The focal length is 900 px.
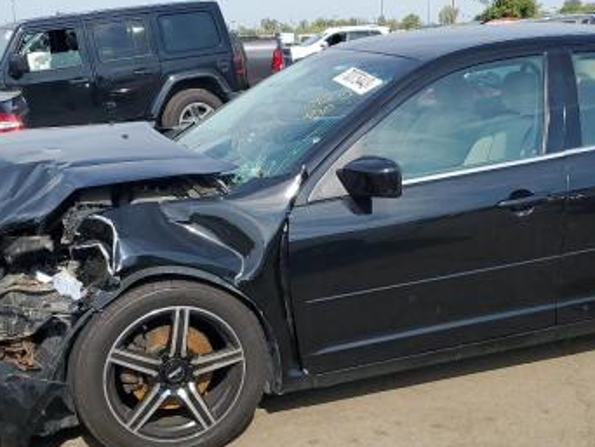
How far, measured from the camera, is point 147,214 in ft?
11.7

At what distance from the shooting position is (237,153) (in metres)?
4.13

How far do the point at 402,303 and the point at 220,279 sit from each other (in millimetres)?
777

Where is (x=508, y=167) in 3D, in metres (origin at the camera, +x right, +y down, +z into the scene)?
(0.92, -0.24, 3.86)

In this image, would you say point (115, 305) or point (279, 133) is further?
point (279, 133)

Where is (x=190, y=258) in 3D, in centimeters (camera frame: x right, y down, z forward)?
(-41, 14, 352)

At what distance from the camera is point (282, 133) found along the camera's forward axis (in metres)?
4.09

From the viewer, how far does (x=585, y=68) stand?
4.08 metres

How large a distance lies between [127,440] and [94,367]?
33 centimetres

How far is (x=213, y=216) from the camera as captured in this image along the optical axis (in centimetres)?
361

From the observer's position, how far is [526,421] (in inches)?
149

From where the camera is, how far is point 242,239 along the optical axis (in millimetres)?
3588

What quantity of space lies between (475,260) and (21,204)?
187cm

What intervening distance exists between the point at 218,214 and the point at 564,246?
1536 mm

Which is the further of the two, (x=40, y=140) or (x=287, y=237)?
(x=40, y=140)

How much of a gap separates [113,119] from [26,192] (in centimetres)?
755

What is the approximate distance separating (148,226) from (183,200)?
0.19 metres

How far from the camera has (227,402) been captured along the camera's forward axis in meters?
3.63

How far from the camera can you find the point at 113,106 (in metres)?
11.0

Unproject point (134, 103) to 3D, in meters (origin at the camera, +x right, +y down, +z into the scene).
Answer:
(-1.94, -1.43, 11.03)
